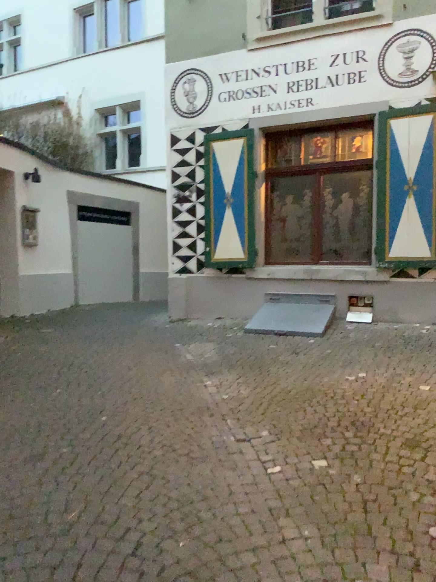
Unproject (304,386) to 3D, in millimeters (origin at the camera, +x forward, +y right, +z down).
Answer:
(3973, 720, 840)

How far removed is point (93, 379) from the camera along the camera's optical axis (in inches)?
163

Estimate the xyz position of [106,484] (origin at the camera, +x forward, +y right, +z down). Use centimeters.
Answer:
(239, -55, 99)

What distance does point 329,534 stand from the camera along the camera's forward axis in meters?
2.06

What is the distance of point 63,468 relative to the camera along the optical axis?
2523mm

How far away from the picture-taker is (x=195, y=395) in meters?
3.87

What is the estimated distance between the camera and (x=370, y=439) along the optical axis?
2.94 metres

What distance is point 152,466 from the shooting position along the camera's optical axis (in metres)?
2.62

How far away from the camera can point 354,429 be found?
309 centimetres

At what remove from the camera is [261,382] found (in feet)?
13.7

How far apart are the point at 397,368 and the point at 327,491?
6.93ft

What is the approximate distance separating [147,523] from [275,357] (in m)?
3.02

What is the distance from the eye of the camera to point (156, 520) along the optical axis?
211cm

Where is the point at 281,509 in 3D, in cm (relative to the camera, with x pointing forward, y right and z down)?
(225, 30, 105)

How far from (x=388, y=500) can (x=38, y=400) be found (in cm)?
249

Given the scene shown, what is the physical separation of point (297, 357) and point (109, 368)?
1.86 meters

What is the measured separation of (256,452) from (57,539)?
4.12 ft
